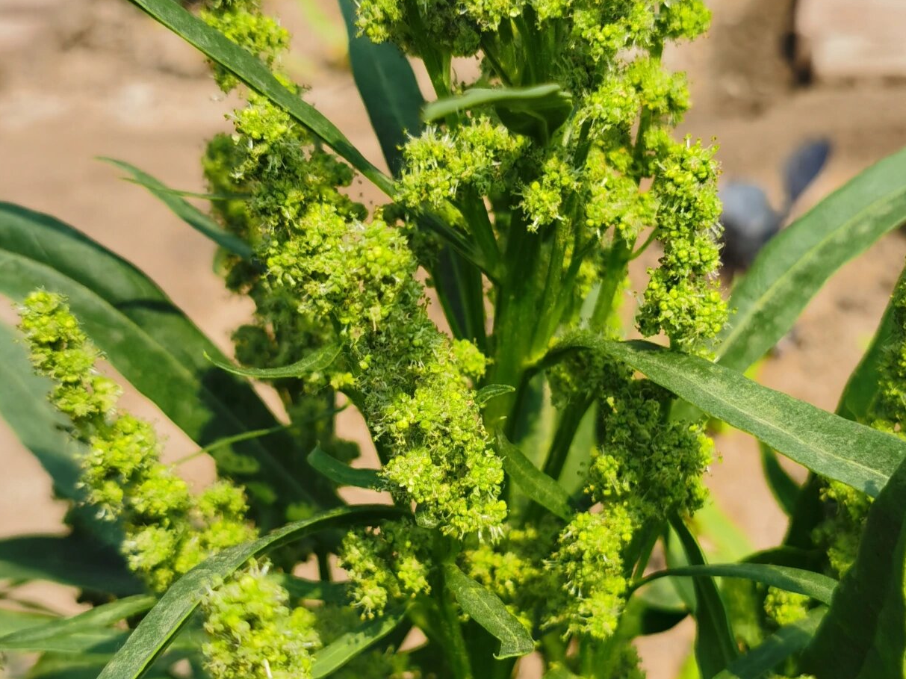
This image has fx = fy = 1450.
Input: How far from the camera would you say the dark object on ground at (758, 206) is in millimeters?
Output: 1001 millimetres
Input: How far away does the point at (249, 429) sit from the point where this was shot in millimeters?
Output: 492 millimetres
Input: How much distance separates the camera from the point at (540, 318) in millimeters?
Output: 407 millimetres
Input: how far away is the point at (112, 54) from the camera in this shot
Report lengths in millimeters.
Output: 1214 millimetres
